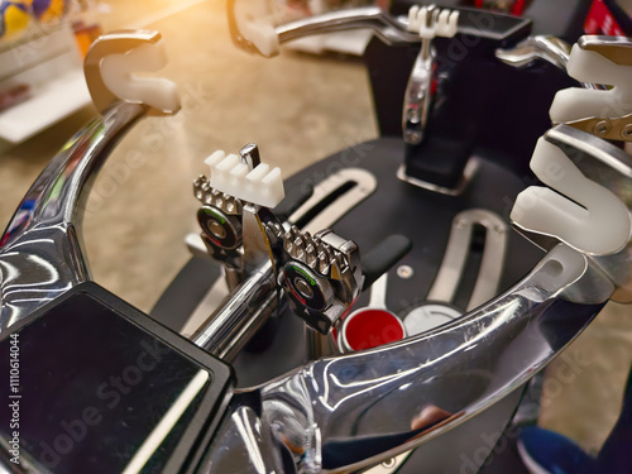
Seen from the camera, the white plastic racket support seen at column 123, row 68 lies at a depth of 0.417 metres.
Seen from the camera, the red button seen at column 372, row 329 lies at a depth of 0.464 metres.
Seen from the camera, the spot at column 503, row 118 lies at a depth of 0.601 metres.
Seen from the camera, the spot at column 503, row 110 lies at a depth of 0.593 metres.
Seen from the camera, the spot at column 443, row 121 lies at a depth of 0.579 metres.
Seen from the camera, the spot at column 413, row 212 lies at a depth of 0.571 metres.
